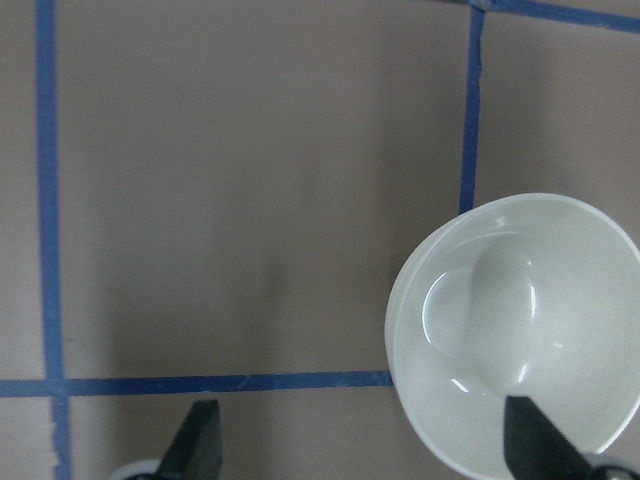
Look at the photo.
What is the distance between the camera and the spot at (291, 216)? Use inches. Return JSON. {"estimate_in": 10.8}
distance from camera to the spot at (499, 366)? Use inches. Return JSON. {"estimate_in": 11.8}
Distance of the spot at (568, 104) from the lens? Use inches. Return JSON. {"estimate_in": 11.8}
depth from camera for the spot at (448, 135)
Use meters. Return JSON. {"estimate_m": 0.287}
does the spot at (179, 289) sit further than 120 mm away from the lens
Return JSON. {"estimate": true}
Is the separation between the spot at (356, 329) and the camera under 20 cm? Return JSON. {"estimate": false}
